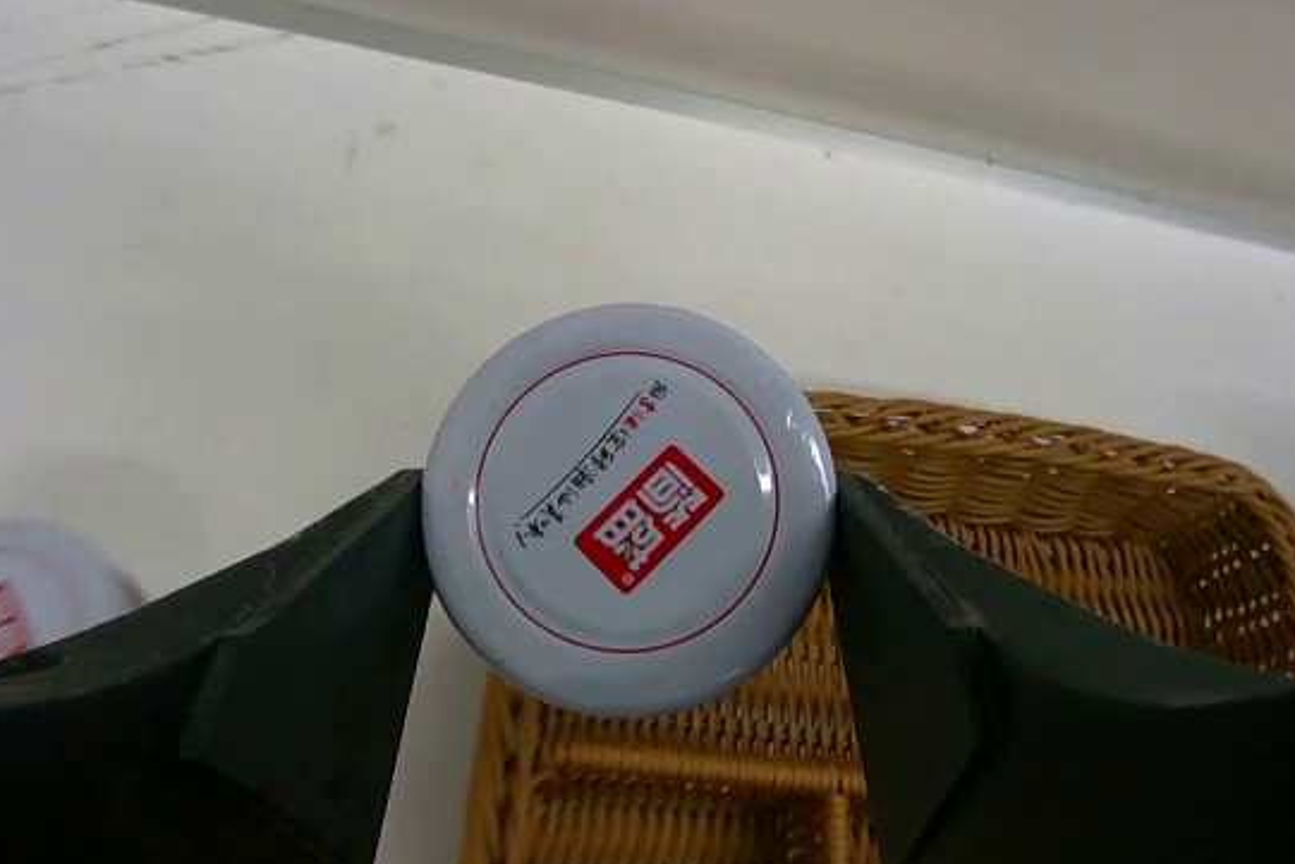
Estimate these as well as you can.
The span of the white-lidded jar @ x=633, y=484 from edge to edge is 0.060 m.
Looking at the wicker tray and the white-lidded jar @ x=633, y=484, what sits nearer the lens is the white-lidded jar.
